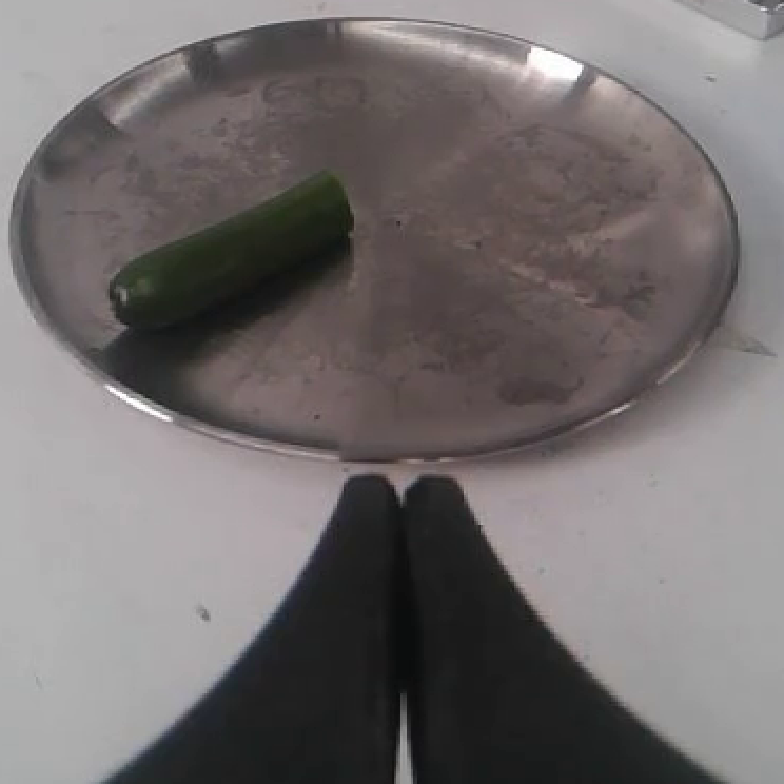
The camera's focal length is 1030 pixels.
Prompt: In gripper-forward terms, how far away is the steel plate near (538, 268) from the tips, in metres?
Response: roughly 0.246 metres

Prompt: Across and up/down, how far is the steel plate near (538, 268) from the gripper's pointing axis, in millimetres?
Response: 52 millimetres to the right; 55 millimetres down

